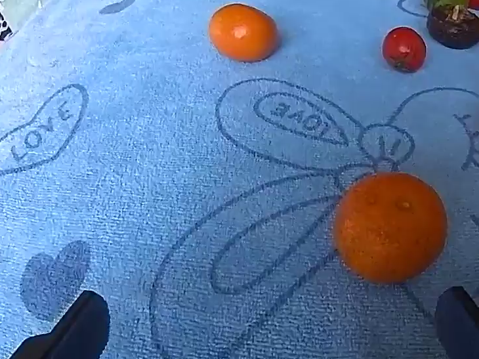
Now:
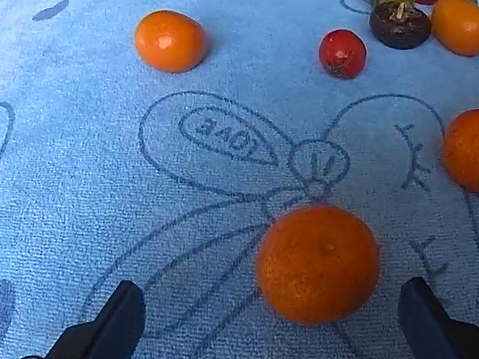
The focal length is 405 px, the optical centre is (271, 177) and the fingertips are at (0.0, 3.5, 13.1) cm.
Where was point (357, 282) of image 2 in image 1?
[428, 242]
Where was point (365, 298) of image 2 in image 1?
[433, 261]
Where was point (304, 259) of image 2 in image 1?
[382, 215]
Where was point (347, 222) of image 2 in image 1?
[420, 187]
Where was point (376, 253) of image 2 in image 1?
[444, 219]
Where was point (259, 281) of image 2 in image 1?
[336, 242]
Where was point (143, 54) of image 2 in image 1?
[217, 44]
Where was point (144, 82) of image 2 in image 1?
[217, 69]
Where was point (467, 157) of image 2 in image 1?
out of view
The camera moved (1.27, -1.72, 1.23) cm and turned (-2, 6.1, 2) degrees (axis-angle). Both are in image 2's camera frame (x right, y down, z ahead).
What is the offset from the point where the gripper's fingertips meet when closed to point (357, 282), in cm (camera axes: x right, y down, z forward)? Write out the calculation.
Match in image 1: (428, 242)
Lens distortion: significant, but it mostly cancels in the depth
Without the rotation = (428, 242) rotated by (2, -6.1, -2) degrees = (381, 221)
Parallax in y = 221 - 282 = -61 px
Pixels from centre = 221 - 177 = 44 px
Depth = (focal length · move down - pixels from centre · move ahead) / parallax = (405 · (-1.72) - 44 · 1.23) / (-61) = (-696.6 - 54.12) / (-61) = -750.72 / (-61) = 12.3 cm
Right of the camera = (x - centre x) · depth / focal length = (357 - 271) · 12.3 / 405 = 2.6 cm
Down from the camera = (y - centre y) · depth / focal length = (282 - 177) · 12.3 / 405 = 3.2 cm
From the fingertips = (right, down, depth) - fingertips = (2.6, 3.2, 12.3) - (0.0, 3.5, 13.1) = (2.6, -0.3, -0.8) cm
Is that point where the fingertips would close? maybe
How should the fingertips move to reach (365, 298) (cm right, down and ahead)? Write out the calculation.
Match in image 1: (433, 261)
Lens distortion: significant, but it mostly cancels in the depth
Without the rotation = (433, 261) rotated by (2, -6.1, -2) degrees = (386, 239)
Parallax in y = 239 - 298 = -59 px
Pixels from centre = 239 - 177 = 62 px
Depth = (focal length · move down - pixels from centre · move ahead) / parallax = (405 · (-1.72) - 62 · 1.23) / (-59) = (-696.6 - 76.26) / (-59) = -772.86 / (-59) = 13.1 cm
Right of the camera ≈ 3.2 cm
Down from the camera ≈ 4.1 cm
From the fingertips = (right, down, depth) - fingertips = (3.2, 4.1, 13.1) - (0.0, 3.5, 13.1) = (3.2, 0.6, 0.0) cm
Is that point where the fingertips would close? maybe
